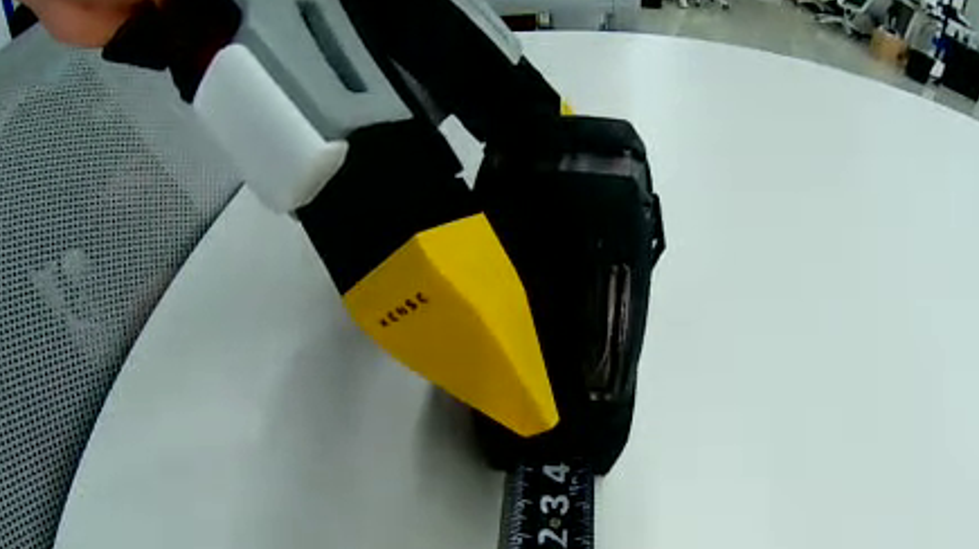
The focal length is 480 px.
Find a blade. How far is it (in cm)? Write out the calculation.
Position in the image: (552, 520)
Opposite edges: (500, 540), (593, 540)
Apparent size = 593 − 500 = 93 px
Actual size ≈ 2.4 cm
Distance from the camera = focal length × actual size ÷ apparent size = 480 × 2.4 ÷ 93 = 12.4 cm
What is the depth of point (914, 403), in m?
0.151
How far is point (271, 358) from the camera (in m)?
0.178
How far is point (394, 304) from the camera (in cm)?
8.3
